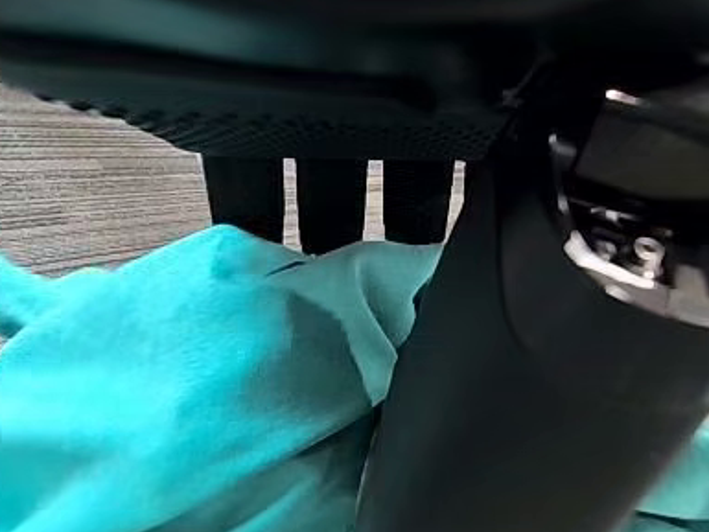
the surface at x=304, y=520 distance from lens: 10 cm.
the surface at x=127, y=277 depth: 11 cm.
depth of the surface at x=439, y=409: 7 cm.
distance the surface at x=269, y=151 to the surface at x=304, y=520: 6 cm.
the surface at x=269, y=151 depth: 8 cm.
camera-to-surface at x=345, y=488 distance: 10 cm.
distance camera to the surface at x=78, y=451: 10 cm.
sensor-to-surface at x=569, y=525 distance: 7 cm.
